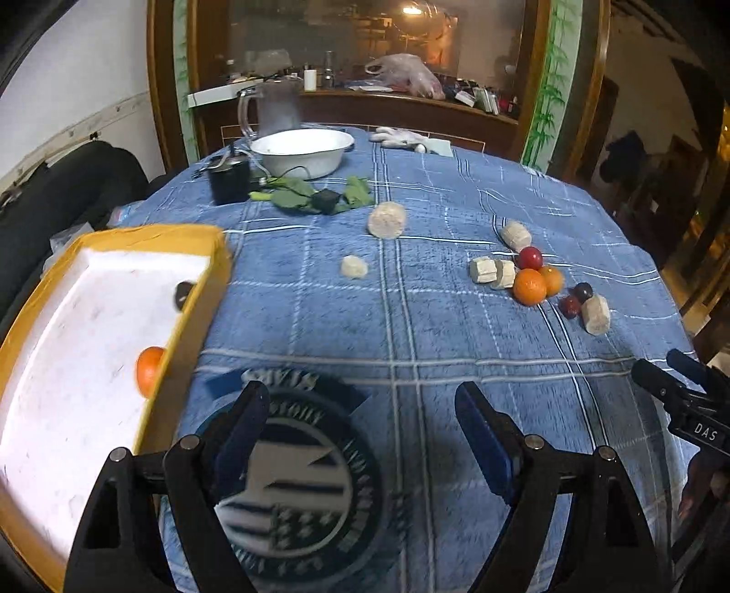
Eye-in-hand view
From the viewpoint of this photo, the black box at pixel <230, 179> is 29.3cm away.
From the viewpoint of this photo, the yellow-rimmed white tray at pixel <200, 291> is 16.7cm away.
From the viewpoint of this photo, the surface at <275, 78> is 79.9cm away.
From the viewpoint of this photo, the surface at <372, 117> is 73.7cm away.
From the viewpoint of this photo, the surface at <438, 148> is 47.9cm away.
